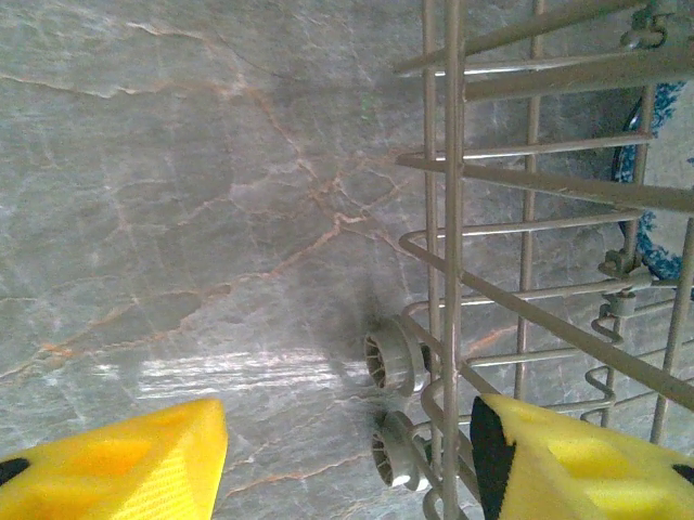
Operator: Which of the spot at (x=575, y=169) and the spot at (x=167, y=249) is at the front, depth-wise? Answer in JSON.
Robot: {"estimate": "spot at (x=167, y=249)"}
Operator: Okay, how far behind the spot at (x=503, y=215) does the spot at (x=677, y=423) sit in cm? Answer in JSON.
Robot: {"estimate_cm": 8.9}
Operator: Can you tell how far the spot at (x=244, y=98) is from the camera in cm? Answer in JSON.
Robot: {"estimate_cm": 16.2}
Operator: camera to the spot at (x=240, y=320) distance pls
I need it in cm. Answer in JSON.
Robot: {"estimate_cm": 18.4}
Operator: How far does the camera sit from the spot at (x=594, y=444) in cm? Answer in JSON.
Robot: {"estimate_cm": 7.0}
